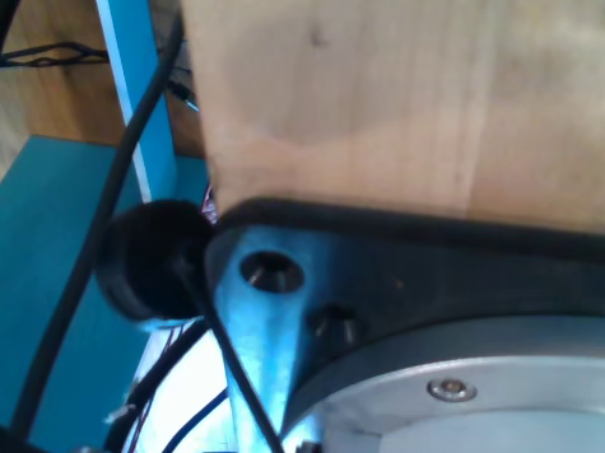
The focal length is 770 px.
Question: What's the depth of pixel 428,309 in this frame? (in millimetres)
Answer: 135 millimetres

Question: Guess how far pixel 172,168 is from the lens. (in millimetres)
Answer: 1195 millimetres

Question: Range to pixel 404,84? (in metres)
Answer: 0.109 metres

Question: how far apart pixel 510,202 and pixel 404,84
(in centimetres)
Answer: 2.7 centimetres

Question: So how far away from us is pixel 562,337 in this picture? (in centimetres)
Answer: 12.3 centimetres

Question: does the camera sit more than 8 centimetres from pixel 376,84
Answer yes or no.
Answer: Yes

